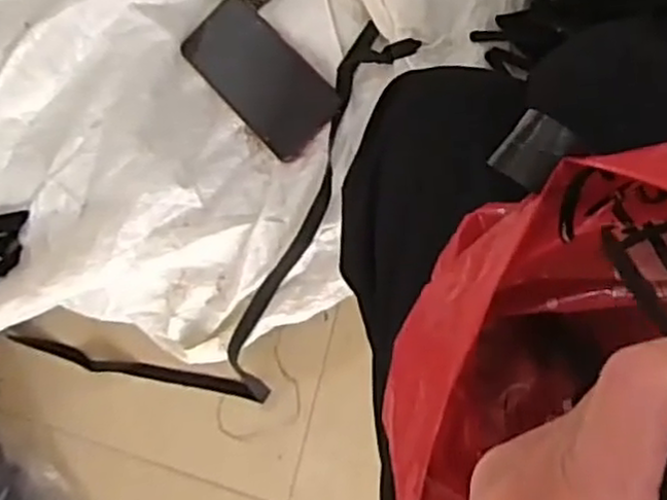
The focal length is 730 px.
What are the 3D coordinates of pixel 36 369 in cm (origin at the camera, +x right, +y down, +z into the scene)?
(-31.9, 12.3, 96.2)

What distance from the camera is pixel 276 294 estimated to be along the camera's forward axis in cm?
67.4

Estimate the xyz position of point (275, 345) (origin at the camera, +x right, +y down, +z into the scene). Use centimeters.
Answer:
(-5.2, 9.4, 83.3)

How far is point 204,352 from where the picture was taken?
2.442ft

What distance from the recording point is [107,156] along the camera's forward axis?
71.0cm

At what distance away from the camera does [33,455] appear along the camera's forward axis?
939mm

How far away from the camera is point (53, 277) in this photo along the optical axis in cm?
72.5

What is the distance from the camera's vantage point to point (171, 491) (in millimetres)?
879

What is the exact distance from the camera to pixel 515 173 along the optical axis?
26.1 cm

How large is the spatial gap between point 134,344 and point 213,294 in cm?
24.3

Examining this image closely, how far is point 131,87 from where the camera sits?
2.314ft

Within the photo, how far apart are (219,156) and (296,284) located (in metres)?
0.133

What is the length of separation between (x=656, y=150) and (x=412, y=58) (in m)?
0.389

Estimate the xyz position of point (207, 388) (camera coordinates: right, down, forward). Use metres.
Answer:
(-0.125, 0.142, 0.886)

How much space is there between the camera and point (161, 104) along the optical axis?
69.4 cm
